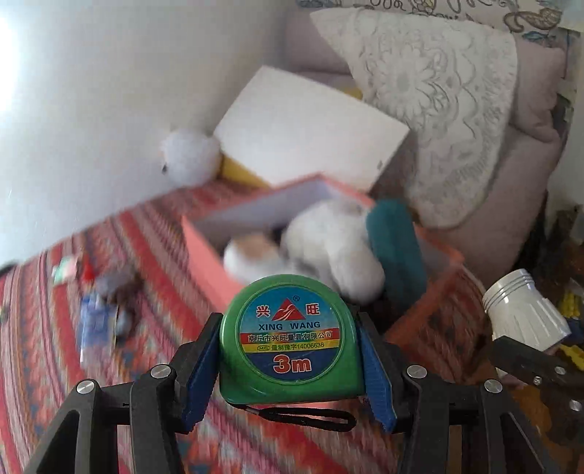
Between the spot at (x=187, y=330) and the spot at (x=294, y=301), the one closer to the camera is the spot at (x=294, y=301).
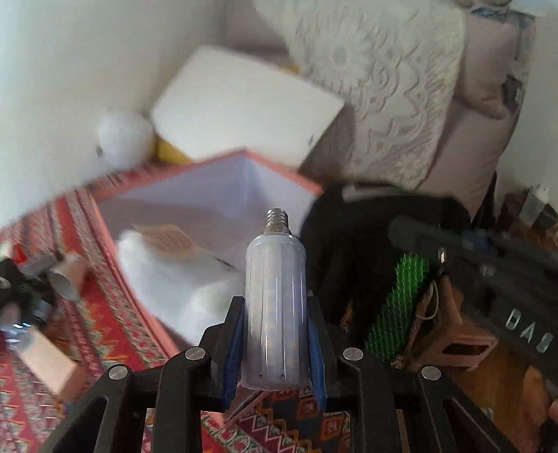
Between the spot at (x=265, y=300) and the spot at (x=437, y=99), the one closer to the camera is the spot at (x=265, y=300).
